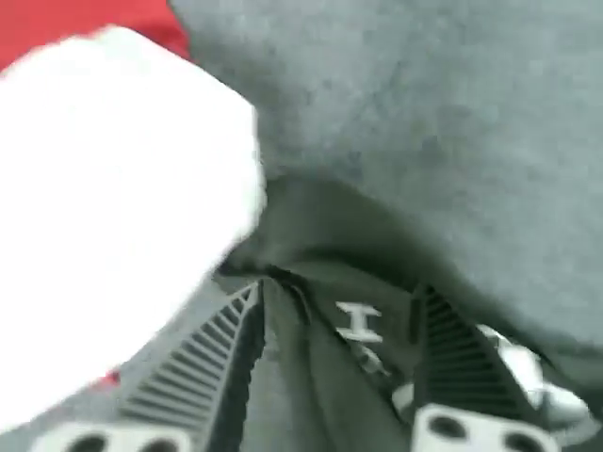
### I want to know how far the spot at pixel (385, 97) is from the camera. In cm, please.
20.2 cm

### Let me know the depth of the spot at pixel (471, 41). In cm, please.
18.7 cm

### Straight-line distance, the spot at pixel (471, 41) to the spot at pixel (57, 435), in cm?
20.0 cm

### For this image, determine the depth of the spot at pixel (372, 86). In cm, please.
20.1 cm

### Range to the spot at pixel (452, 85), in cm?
19.4 cm

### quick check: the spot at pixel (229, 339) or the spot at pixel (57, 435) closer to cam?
the spot at pixel (57, 435)

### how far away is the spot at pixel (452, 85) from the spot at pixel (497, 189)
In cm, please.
5.4 cm

